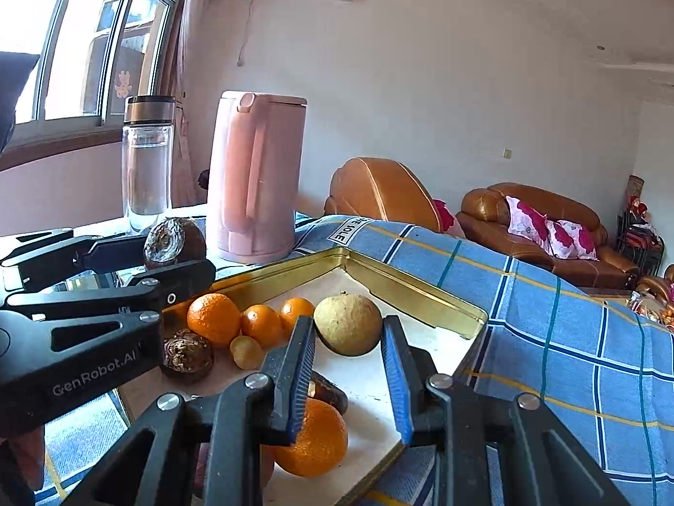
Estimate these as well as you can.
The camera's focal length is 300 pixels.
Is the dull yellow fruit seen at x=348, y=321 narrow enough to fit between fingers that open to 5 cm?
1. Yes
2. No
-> 1
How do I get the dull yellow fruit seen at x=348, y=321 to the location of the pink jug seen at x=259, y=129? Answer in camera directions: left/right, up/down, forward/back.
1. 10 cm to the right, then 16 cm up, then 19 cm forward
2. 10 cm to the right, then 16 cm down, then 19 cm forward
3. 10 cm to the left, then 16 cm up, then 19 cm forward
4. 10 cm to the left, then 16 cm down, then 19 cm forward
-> 3
